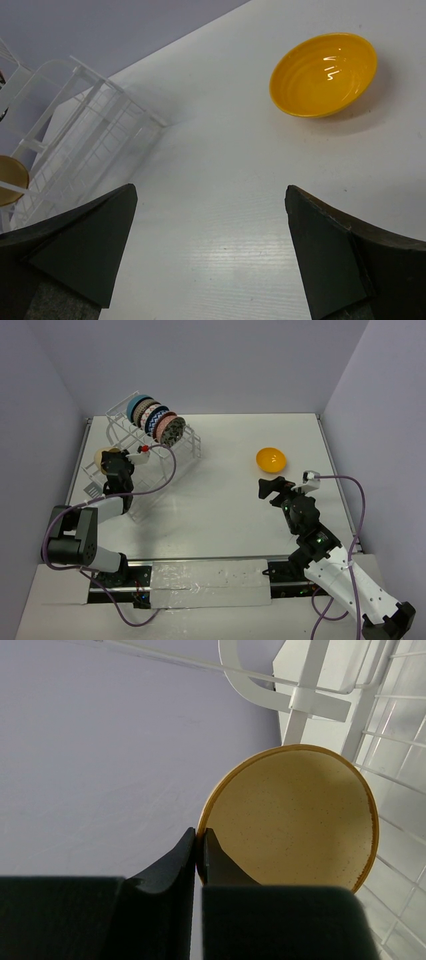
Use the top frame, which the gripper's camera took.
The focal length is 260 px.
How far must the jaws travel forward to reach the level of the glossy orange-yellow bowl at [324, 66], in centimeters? 24.6
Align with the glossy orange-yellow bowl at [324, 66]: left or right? right
